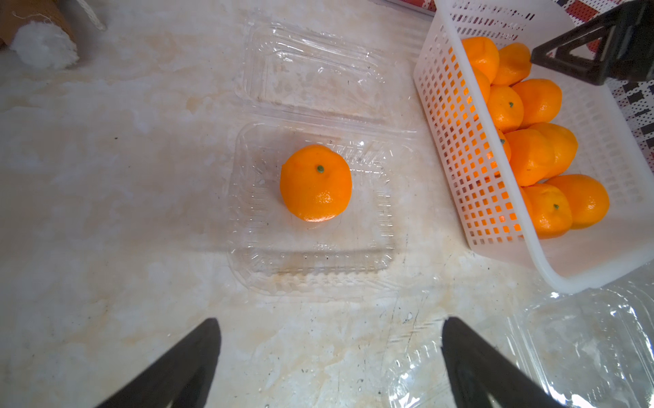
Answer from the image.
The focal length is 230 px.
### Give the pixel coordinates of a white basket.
551,279

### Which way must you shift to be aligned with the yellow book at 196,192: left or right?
can't see any yellow book

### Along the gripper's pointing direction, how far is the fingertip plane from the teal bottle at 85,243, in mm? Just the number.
not in view

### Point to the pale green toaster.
pale green toaster not visible

